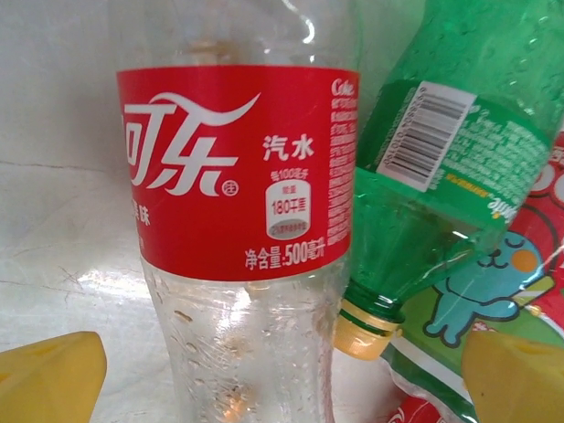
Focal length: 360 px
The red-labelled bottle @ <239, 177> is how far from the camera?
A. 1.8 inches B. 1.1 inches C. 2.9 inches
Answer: C
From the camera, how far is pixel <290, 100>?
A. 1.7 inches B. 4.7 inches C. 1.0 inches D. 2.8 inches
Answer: D
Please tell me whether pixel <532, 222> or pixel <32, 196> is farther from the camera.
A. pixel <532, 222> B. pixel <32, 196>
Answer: A
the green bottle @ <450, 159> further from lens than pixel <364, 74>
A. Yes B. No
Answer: B
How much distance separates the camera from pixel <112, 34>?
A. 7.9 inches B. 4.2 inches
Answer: B
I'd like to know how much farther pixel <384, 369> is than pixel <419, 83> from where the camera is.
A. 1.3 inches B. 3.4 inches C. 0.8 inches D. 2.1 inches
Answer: B
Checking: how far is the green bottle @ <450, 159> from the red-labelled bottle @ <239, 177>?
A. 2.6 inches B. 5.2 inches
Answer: A
